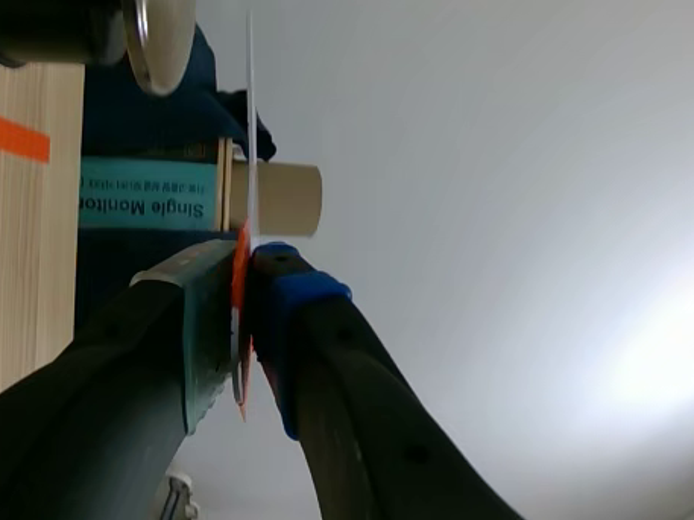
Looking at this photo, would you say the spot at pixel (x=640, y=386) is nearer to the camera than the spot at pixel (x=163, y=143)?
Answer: no
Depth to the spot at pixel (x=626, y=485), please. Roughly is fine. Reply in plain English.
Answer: 2.10 m from the camera.
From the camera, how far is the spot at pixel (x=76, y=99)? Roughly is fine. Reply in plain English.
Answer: Approximately 0.46 m.
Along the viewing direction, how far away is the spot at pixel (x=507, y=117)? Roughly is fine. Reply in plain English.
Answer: Somewhere near 1.05 m.
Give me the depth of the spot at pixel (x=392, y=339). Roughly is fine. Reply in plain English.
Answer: It's about 1.50 m away.
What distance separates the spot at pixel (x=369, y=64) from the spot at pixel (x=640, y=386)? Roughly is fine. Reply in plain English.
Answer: Approximately 1.20 m.
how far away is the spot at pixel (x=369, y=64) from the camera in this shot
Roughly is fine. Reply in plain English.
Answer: About 0.97 m from the camera.
